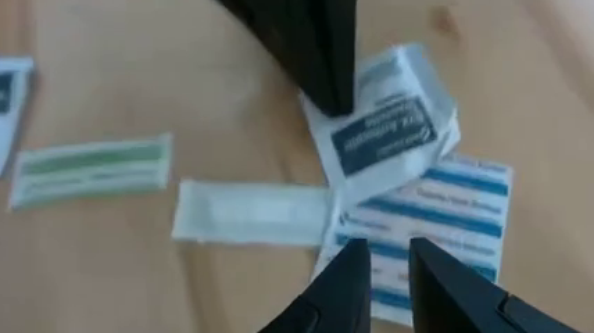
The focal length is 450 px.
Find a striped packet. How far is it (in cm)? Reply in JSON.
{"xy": [103, 168], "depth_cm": 17.3}
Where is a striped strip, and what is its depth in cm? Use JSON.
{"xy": [476, 225], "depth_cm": 15.8}
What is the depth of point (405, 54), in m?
0.186
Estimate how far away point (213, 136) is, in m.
0.176
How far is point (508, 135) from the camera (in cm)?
17.0
